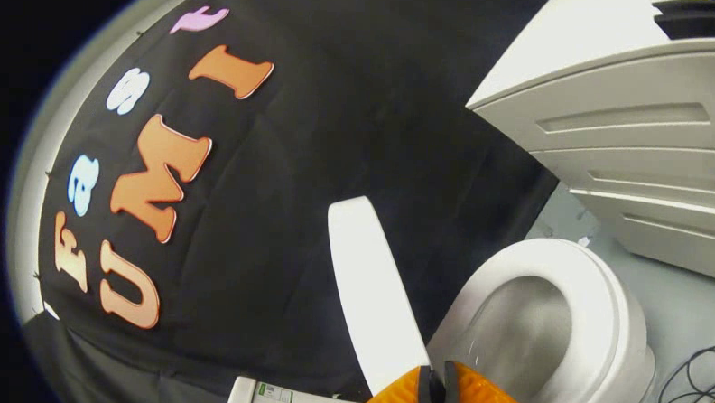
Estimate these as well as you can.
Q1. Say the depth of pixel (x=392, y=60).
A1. roughly 94.6 cm

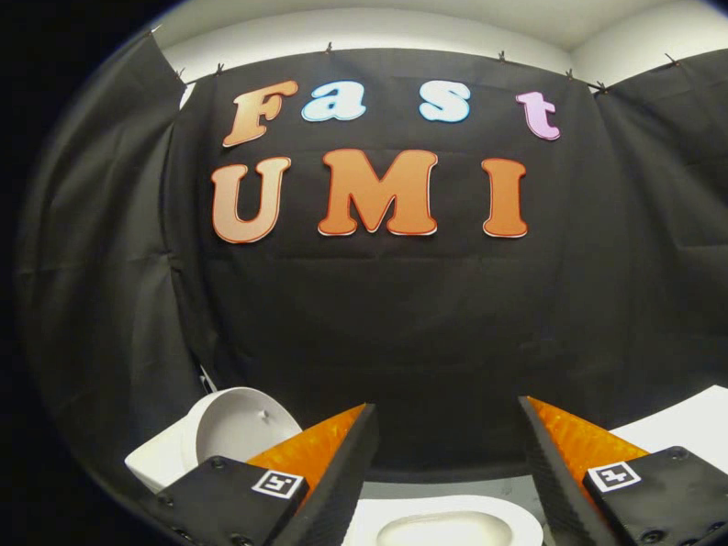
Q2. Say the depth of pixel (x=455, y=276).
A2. roughly 97.0 cm

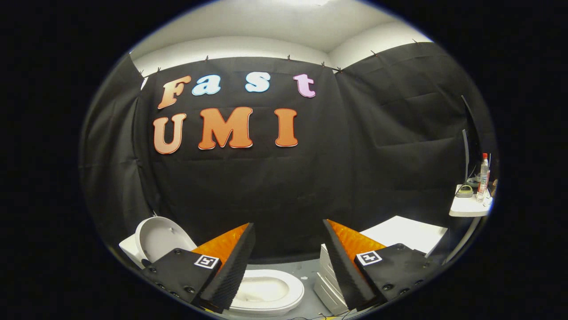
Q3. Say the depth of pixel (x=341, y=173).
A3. roughly 119.3 cm

